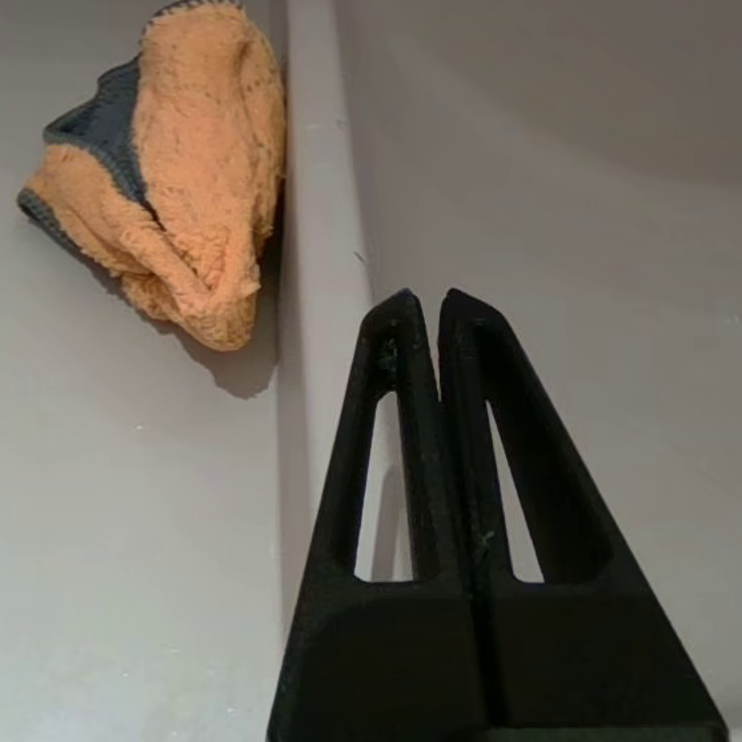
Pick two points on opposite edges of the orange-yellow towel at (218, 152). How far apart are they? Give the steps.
True span ≈ 7.3 cm
Edge pixels: (110, 278), (283, 78)
Span in pixels = √((283 − 110)² + (278 − 78)²) = 264 px
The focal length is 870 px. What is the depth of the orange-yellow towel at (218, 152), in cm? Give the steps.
Depth = focal length × true span / span in pixels = 870 × 7.3 / 264 = 24.1 cm
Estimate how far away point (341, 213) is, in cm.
19.5
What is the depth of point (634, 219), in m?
0.381
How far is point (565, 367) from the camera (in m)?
0.313
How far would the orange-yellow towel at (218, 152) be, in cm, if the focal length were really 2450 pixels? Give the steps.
Depth = focal length × true span / span in pixels = 2450 × 7.3 / 264 = 67.7 cm
